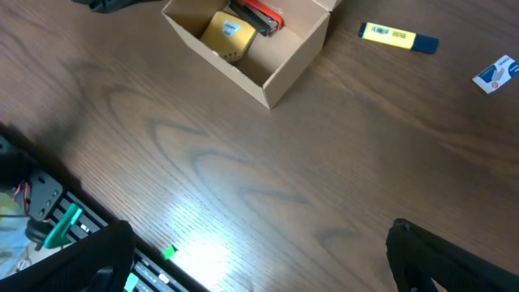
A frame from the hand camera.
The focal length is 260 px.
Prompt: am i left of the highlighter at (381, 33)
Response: yes

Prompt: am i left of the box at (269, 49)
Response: yes

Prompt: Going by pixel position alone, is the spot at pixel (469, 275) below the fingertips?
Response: Yes.

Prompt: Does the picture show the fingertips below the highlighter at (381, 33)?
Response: Yes.

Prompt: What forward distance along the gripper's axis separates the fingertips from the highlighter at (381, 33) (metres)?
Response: 0.374 metres or so.

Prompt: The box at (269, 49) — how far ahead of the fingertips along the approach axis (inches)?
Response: 15.7 inches forward.

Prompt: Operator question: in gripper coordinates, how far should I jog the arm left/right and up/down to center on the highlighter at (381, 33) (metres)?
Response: It's 0.192 metres right and 0.060 metres up in the gripper's frame.

